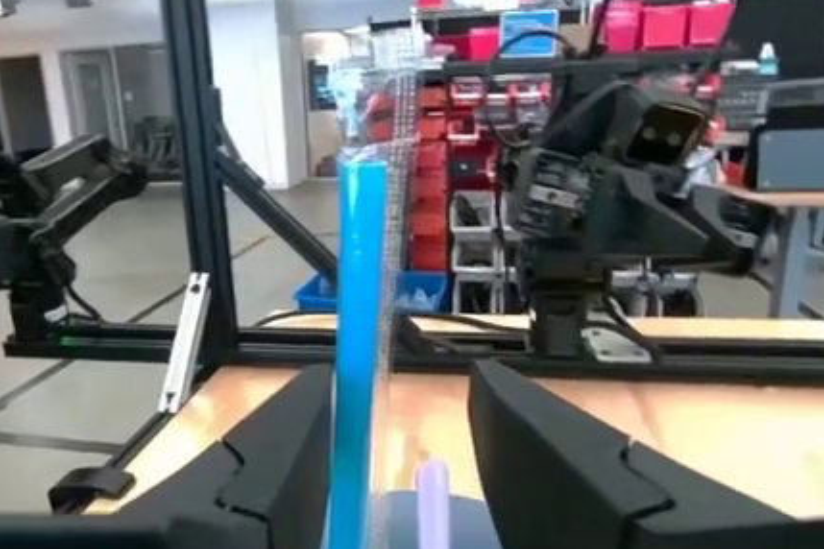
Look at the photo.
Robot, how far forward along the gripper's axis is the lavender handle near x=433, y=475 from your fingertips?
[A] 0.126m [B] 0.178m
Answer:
B
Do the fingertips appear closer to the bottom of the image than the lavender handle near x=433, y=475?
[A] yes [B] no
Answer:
B
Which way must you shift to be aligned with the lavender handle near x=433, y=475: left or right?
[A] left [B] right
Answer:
B
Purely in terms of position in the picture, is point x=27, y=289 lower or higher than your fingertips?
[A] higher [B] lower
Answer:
A
